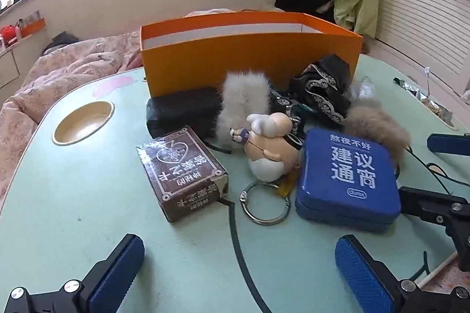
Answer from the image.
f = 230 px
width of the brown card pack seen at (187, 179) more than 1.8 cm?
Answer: Yep
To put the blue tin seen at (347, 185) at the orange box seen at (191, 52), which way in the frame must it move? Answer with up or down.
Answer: Up
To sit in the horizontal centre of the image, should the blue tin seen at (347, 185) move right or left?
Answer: Left
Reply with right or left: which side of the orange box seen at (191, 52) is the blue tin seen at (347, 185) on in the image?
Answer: Right
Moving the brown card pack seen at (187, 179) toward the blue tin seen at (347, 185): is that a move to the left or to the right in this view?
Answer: Right
